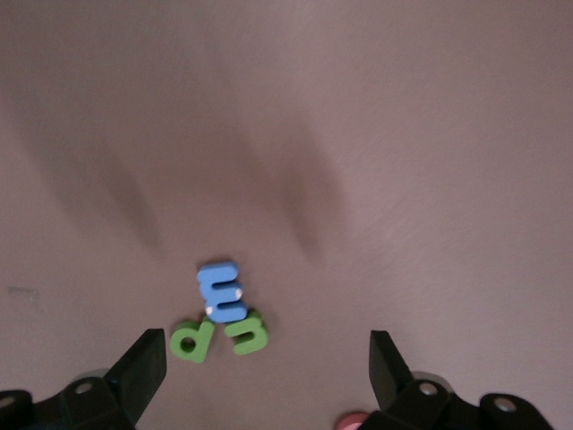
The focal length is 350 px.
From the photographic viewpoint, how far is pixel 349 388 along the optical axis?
236mm

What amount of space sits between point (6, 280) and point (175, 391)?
5.12 inches

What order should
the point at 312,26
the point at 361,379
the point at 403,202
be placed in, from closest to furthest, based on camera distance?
the point at 312,26 → the point at 403,202 → the point at 361,379

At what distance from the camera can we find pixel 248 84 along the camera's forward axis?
0.184m

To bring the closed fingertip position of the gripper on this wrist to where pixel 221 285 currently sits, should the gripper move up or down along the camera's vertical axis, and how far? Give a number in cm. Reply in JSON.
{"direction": "up", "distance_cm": 2.1}

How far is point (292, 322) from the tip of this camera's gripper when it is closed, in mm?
60

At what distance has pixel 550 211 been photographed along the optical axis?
0.656ft

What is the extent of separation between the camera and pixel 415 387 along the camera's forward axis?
0.106 metres

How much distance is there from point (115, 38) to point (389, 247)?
0.189 metres

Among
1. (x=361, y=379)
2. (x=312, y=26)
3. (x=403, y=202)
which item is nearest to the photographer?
(x=312, y=26)

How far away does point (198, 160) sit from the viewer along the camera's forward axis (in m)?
0.196

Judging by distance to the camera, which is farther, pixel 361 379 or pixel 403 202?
pixel 361 379

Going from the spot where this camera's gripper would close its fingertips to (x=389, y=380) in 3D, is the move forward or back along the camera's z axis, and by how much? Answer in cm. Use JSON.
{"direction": "back", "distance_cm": 4.6}

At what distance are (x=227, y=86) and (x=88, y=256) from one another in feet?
0.439

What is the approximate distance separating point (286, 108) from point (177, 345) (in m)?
0.161

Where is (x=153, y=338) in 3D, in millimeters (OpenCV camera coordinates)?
(-55, 48, 139)

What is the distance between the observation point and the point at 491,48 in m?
0.178

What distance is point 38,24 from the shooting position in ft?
0.585

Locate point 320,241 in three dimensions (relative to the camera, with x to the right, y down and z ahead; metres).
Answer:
(0.019, 0.013, 0.207)

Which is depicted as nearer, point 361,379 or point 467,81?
point 467,81

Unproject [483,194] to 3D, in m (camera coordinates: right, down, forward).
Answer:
(0.111, -0.014, 0.198)

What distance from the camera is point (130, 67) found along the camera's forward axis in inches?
7.20

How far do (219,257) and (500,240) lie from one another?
16.8cm

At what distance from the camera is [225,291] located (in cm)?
21.0

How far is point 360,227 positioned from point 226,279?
8.5 centimetres

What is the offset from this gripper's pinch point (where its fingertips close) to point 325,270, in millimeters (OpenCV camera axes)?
(32, -30, 48)
